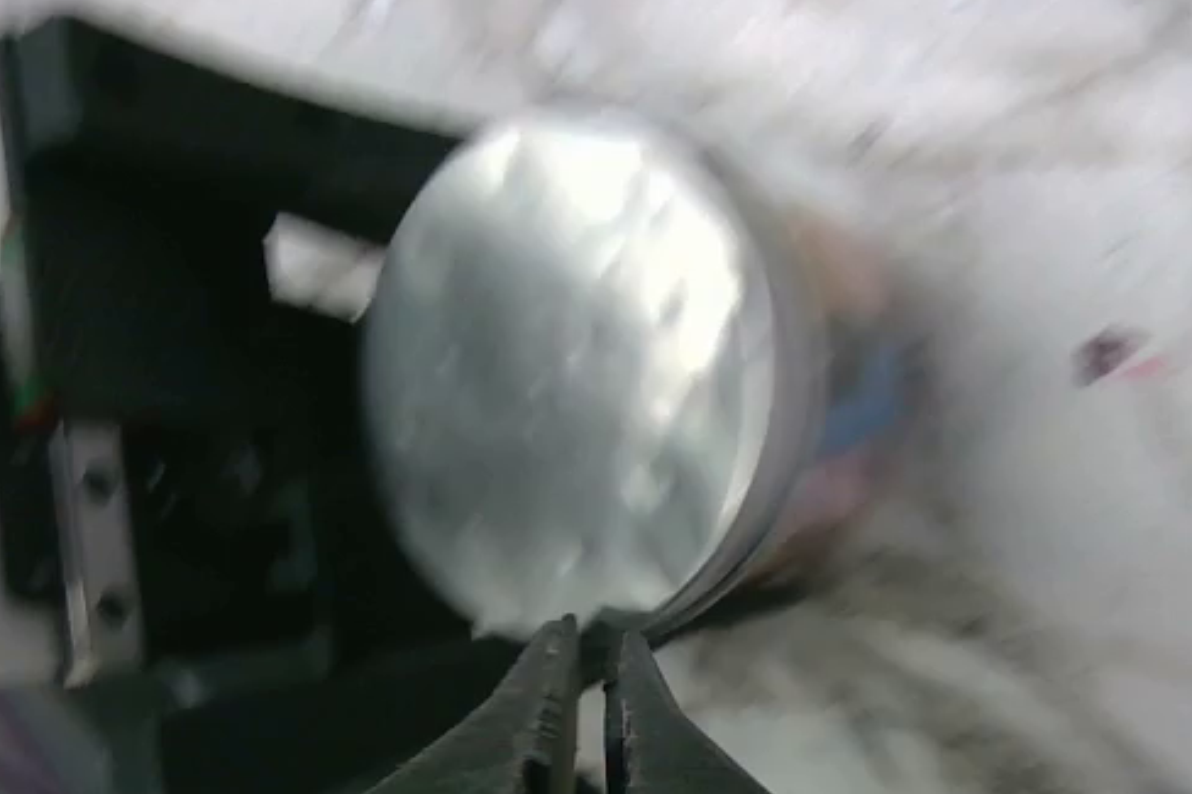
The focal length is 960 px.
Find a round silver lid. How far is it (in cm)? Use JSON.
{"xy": [572, 340], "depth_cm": 14.3}
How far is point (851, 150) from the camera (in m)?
0.183
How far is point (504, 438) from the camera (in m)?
0.153
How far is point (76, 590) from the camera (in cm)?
14.6
